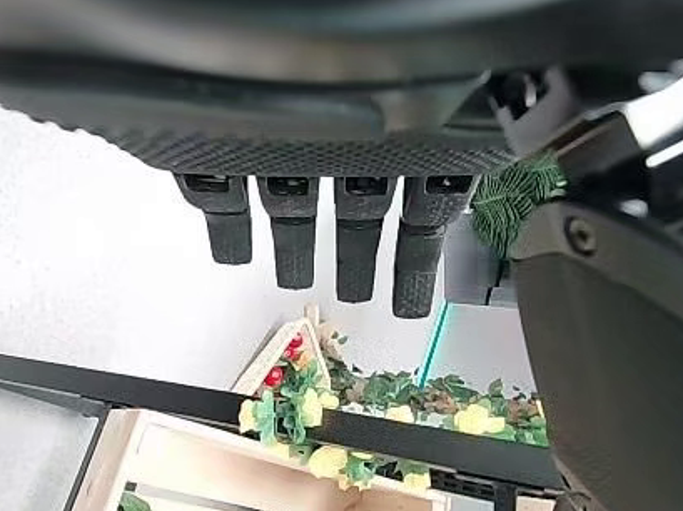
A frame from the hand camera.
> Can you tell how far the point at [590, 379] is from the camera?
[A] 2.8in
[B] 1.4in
[A]
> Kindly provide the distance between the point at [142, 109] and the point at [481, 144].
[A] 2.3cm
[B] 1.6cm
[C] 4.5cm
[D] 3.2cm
[C]
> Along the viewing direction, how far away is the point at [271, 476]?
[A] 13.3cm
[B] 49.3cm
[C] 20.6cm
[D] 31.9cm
[B]
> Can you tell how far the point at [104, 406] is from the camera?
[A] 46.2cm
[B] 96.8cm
[A]
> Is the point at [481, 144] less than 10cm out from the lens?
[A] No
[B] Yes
[B]
